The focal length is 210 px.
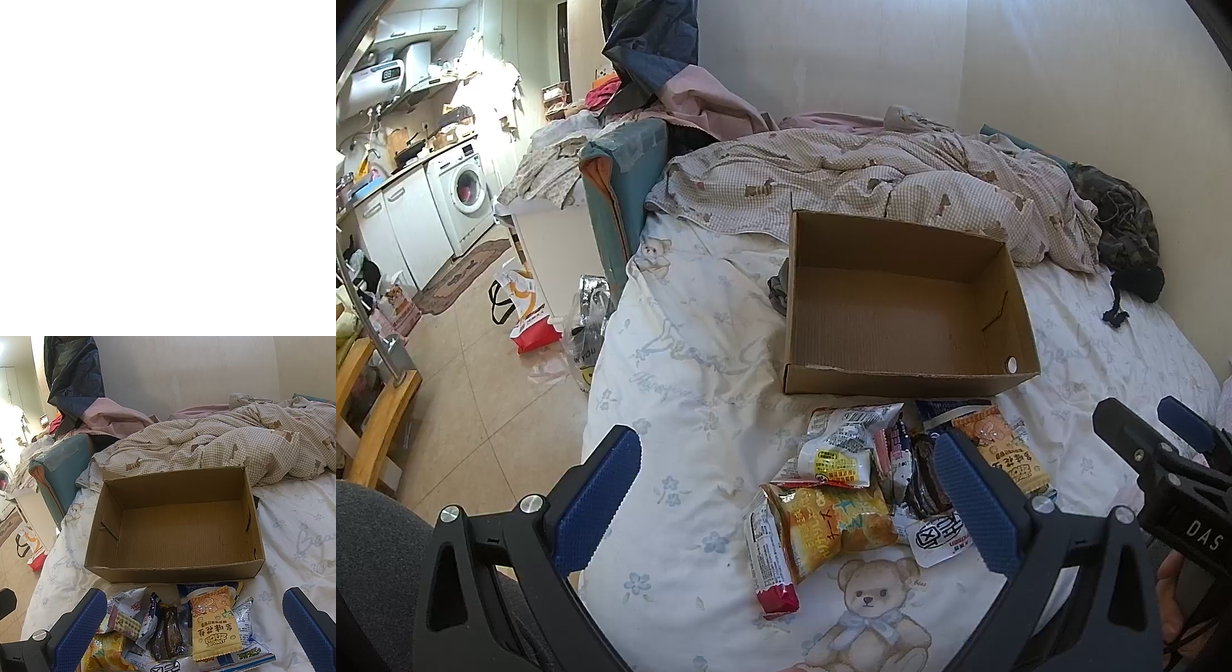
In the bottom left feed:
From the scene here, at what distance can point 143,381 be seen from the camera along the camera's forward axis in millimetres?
1579

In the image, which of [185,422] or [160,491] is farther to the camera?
[185,422]

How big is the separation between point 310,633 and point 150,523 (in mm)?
407

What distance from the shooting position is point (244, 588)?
12.63 inches

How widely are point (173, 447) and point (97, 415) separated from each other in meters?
0.522

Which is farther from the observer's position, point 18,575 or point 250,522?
point 18,575

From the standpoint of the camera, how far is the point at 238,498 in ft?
1.444

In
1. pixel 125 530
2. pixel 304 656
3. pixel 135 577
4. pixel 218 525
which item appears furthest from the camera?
pixel 125 530

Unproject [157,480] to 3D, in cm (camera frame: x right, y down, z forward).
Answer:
(-2.1, -4.5, 41.0)

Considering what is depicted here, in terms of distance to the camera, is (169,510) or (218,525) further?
(169,510)

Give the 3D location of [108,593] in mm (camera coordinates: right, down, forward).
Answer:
(-118, 165, 369)

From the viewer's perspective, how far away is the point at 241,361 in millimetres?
1450

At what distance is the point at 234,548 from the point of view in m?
0.384

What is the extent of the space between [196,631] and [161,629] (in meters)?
0.065

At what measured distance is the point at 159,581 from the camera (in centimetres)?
34.1

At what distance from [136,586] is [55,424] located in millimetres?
1182

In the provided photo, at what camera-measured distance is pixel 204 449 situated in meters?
0.652

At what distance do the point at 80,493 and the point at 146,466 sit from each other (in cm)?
28.4

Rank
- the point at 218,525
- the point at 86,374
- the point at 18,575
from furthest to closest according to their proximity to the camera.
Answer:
the point at 18,575 > the point at 86,374 > the point at 218,525

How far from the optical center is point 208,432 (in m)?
0.742

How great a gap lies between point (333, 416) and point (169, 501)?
2.229 ft

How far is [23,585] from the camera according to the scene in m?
1.100

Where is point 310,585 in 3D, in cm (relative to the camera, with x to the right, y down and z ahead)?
(23.1, 12.8, 27.1)
